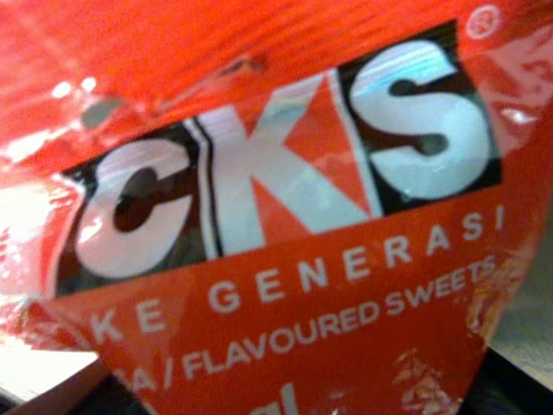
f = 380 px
1. quick check: the point at <19, 386> or the point at <70, 383> closer to cam?
Options: the point at <70, 383> | the point at <19, 386>
the point at <70, 383>
2. What is the distance between the camera and the point at <21, 375>?
Options: 10.3 inches | 5.6 inches
5.6 inches
3. Depth to the point at <349, 297>, please.
Options: 2.2 inches | 6.7 inches | 3.2 inches | 4.6 inches
2.2 inches
4. Please verify whether the lens is less than 2.1 inches from the point at <539, 272>.
Options: No | Yes
No
5. So how far away from us is the point at <543, 322> in this picture?
Options: 5.9 inches | 10.3 inches | 3.4 inches
3.4 inches
